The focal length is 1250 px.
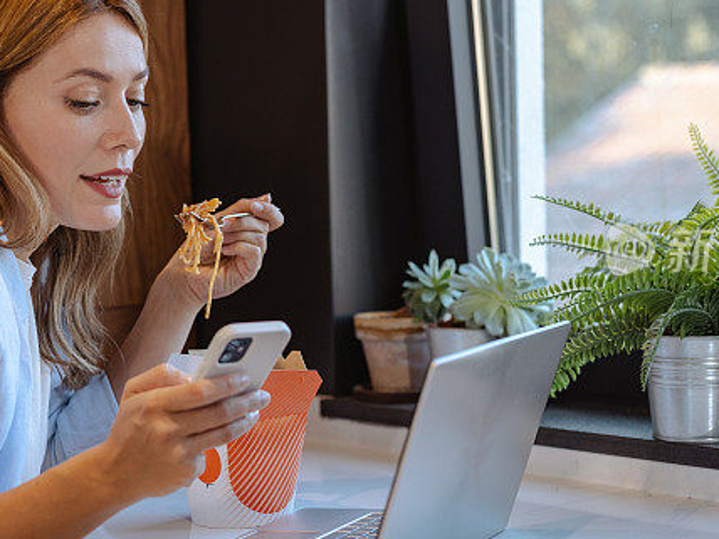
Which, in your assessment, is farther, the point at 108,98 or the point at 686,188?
the point at 686,188

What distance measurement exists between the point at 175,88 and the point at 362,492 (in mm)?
858

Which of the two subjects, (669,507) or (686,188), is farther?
(686,188)

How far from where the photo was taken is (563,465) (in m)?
1.64

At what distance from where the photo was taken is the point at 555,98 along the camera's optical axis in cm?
197

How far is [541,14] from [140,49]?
82 centimetres

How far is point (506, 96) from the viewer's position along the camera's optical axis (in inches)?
79.8

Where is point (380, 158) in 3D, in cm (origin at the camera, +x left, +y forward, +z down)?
(-3, 204, -18)

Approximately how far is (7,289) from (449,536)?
501 mm

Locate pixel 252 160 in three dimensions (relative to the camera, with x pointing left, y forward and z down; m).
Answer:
(0.18, 2.04, -0.18)

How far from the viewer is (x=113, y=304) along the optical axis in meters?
1.98

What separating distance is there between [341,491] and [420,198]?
2.23 ft

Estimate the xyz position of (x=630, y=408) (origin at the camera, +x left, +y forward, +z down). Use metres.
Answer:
(-0.39, 1.81, 0.20)

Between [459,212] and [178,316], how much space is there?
575 mm

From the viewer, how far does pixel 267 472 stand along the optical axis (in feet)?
4.46

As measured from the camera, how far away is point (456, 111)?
79.2 inches

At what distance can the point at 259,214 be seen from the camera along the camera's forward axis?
156 centimetres

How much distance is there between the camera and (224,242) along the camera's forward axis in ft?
5.22

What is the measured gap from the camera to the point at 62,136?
1303mm

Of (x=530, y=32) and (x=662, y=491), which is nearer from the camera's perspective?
(x=662, y=491)

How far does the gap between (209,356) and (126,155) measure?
409 mm
